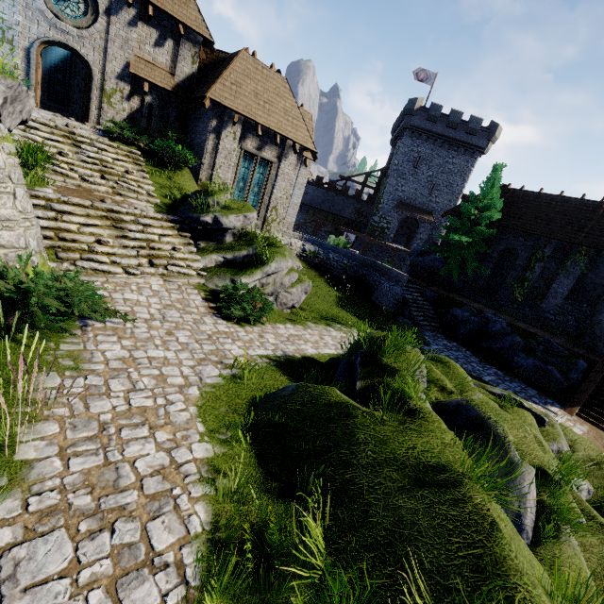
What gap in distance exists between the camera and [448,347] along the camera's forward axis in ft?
54.6

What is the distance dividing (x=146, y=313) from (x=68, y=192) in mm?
5472

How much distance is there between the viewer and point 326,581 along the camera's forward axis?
3314 mm

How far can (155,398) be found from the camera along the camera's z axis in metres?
5.24

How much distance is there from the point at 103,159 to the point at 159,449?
40.3 feet

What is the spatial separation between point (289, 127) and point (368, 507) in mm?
18438

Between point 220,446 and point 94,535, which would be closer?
point 94,535

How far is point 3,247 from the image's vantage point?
18.7 ft

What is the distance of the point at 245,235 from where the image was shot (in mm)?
12711

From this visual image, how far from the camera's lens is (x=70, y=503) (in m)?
3.30

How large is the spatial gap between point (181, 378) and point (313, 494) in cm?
337

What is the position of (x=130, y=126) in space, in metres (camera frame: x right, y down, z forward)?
(-8.26, -8.44, 14.55)

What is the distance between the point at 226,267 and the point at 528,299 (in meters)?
22.2

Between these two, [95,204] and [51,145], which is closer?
[95,204]

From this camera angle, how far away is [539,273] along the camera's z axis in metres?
21.7

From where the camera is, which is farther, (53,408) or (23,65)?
(23,65)

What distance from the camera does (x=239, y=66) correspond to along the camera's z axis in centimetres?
1548

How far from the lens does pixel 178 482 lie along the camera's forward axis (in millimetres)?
3896

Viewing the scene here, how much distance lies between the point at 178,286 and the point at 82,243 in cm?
284

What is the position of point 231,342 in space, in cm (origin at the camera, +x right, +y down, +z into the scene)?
(-193, 110, 830)

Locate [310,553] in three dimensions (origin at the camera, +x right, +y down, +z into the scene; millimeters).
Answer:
(92, 2899, 3480)

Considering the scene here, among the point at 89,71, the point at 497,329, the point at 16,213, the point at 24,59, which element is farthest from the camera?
the point at 497,329

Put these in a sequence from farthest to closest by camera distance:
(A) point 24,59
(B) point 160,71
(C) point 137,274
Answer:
1. (B) point 160,71
2. (A) point 24,59
3. (C) point 137,274
